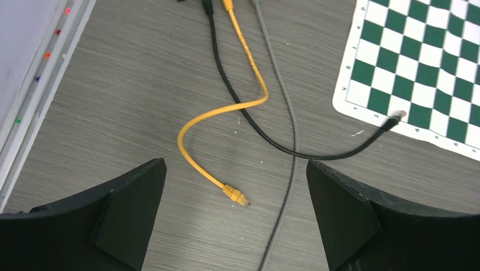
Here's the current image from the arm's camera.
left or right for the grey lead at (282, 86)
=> right
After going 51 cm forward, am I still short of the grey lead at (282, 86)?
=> nope
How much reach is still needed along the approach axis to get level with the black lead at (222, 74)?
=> 20.8 cm
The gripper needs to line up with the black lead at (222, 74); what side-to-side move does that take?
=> 2.0 cm to the left
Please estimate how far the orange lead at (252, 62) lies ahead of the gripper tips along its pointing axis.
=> 23.0 cm
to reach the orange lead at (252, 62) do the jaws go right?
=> yep
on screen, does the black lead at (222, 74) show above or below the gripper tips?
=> above
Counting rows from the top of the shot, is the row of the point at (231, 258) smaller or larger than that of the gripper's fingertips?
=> larger
